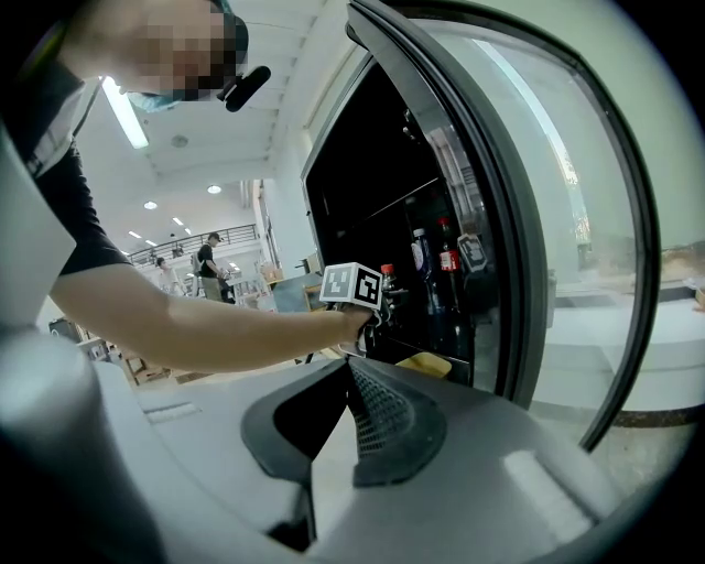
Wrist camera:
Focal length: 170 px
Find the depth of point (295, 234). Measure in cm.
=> 214 centimetres.
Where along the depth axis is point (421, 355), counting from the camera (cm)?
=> 40 centimetres.
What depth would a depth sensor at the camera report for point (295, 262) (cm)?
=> 247 centimetres.
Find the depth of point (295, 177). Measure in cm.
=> 171 centimetres.
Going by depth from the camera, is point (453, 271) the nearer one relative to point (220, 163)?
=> Yes.
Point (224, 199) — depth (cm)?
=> 449 centimetres.
